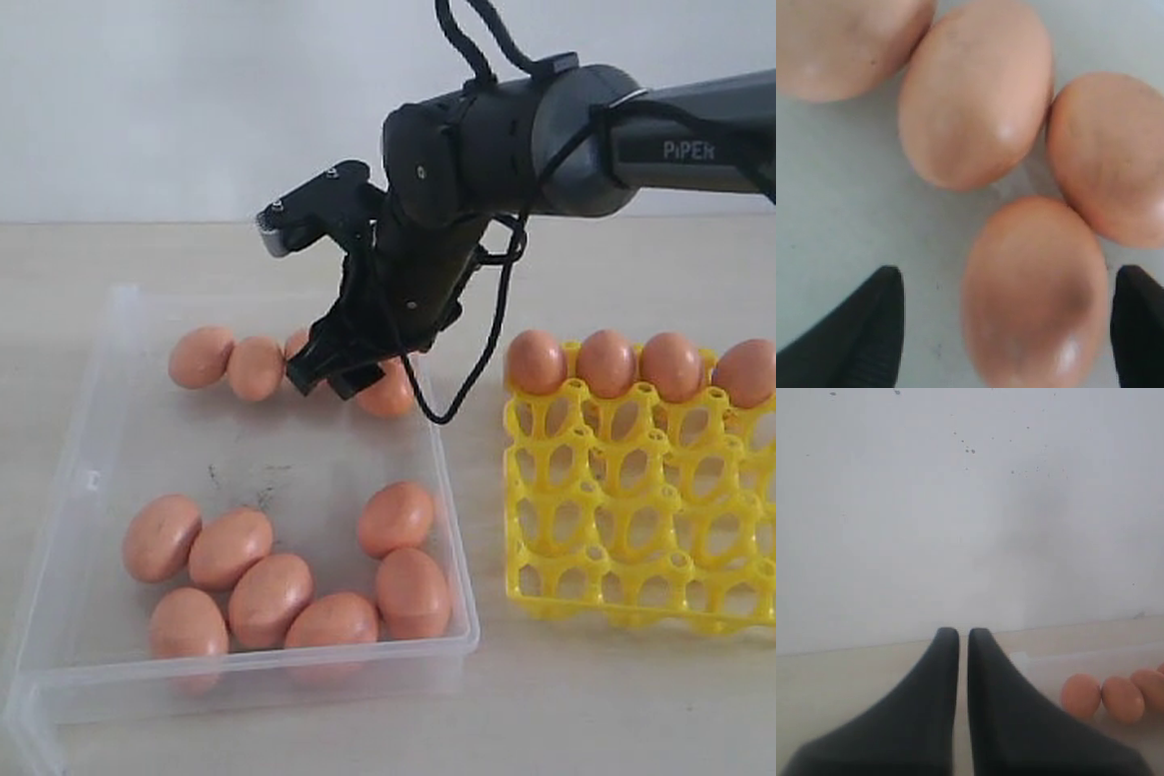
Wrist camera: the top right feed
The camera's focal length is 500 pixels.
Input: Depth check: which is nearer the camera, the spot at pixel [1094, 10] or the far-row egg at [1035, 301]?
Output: Looking at the spot at pixel [1094, 10] and the far-row egg at [1035, 301], the camera sits closer to the far-row egg at [1035, 301].
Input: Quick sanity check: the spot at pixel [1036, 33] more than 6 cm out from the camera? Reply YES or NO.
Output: YES
